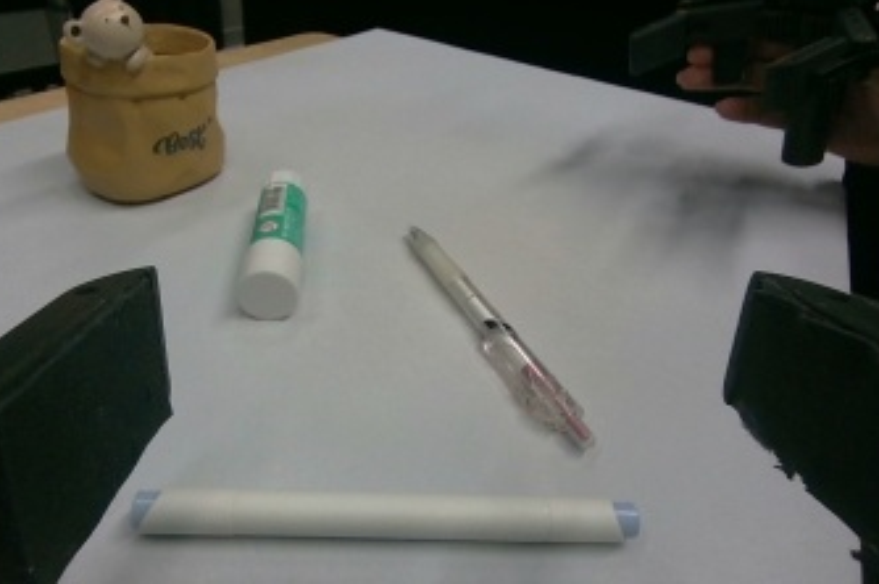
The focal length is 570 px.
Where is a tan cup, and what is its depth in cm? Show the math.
Location: (146, 138)
Edges: (69, 119), (213, 107)
Span in the image = √((213 - 69)² + (119 - 107)²) = 144 px
Actual span ≈ 7.3 cm
Depth = focal length × actual span / span in the image = 570 × 7.3 / 144 = 28.9 cm
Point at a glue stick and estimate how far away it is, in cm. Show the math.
Location: (269, 280)
Edges: (250, 240), (300, 249)
Span in the image = √((300 - 250)² + (249 - 240)²) = 51 px
Actual span ≈ 2.1 cm
Depth = focal length × actual span / span in the image = 570 × 2.1 / 51 = 23.5 cm
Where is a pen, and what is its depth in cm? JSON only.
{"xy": [538, 390], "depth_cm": 21.2}
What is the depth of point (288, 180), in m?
0.30
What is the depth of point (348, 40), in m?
0.65
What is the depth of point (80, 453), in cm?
6.9
